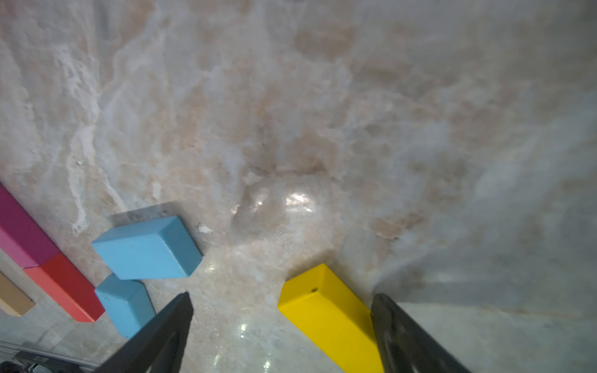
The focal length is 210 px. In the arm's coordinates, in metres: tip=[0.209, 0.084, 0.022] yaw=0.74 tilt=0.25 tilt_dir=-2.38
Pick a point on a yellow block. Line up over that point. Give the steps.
Yellow block: pixel (318, 303)
Spot straight below the gripper: (287, 302)
Offset right in the picture ≈ 0.013 m
Offset up in the picture ≈ 0.006 m
Picture right, in the arm's axes = (cos(yaw), sin(yaw)) = (cos(0.74), sin(0.74)) = (0.738, 0.674)
Picture up, in the arm's axes = (-sin(yaw), cos(yaw)) = (-0.674, 0.738)
Move = offset right × picture right + offset up × picture up = 0.013 × (0.738, 0.674) + 0.006 × (-0.674, 0.738) = (0.006, 0.013) m
Target = tip + move = (0.209, 0.084) + (0.006, 0.013) = (0.215, 0.097) m
Length of the move = √(0.006² + 0.013²) = 0.014 m
Lined up before moving (within 0.02 m)? 0.014 < 0.02, so yes
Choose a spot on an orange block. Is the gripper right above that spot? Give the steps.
Orange block: pixel (57, 276)
Spot straight below the gripper: (287, 302)
Offset right in the picture ≈ -0.181 m
Offset up in the picture ≈ -0.042 m, ignoring height (the point only appears above the landing spot because of the viewpoint)
Picture right, in the arm's axes = (cos(yaw), sin(yaw)) = (cos(0.74), sin(0.74)) = (0.738, 0.674)
Picture up, in the arm's axes = (-sin(yaw), cos(yaw)) = (-0.674, 0.738)
Move = offset right × picture right + offset up × picture up = -0.181 × (0.738, 0.674) + (-0.042) × (-0.674, 0.738) = (-0.105, -0.153) m
Target = tip + move = (0.209, 0.084) + (-0.105, -0.153) = (0.104, -0.069) m
Length of the move = √((-0.105)² + (-0.153)²) = 0.186 m
Lined up (within 0.02 m)? 0.186 ≥ 0.02, so no
